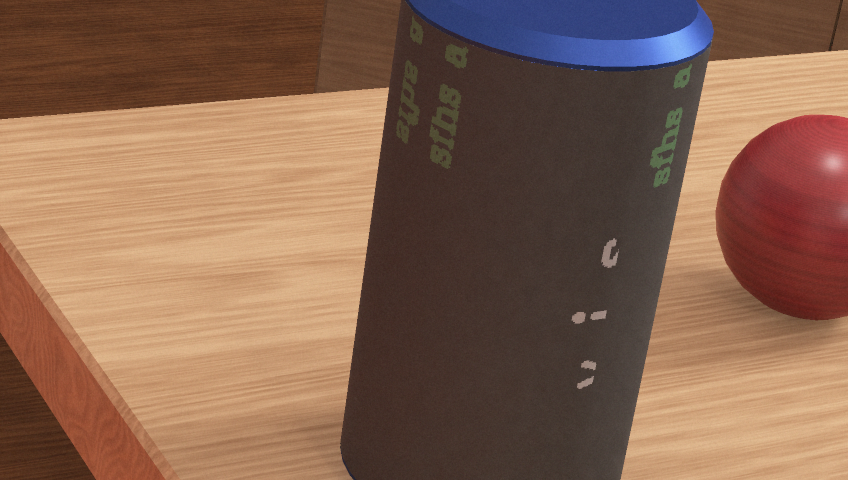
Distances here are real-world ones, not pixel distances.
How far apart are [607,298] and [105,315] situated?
154 millimetres

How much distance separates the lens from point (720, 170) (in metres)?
0.677

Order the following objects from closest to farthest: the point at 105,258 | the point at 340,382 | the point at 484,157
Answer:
the point at 484,157 → the point at 340,382 → the point at 105,258

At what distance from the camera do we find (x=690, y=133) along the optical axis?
44.6 centimetres

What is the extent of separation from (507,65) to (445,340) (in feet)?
0.211

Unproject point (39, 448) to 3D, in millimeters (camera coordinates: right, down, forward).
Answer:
(-370, 201, 2037)

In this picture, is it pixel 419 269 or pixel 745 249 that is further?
pixel 745 249

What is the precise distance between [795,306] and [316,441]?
0.487 feet

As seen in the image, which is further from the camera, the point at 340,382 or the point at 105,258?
the point at 105,258

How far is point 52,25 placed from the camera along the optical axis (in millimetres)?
2995

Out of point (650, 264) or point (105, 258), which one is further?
point (105, 258)

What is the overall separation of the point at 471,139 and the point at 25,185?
0.696 feet

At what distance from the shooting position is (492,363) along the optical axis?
17.60 inches

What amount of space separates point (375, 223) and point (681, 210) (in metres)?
0.206

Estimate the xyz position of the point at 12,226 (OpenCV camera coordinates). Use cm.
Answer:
(-11.2, -0.4, 57.8)

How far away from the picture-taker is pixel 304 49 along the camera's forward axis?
3.042 m

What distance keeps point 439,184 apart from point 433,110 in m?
0.016

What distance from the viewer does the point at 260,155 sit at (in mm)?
640

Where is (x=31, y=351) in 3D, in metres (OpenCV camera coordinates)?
(-0.104, 0.029, 0.559)

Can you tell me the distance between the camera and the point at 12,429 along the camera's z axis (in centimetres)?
206.0

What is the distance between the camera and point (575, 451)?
0.462 m

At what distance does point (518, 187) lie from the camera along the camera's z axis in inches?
16.89

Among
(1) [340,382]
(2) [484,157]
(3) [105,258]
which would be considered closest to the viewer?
(2) [484,157]
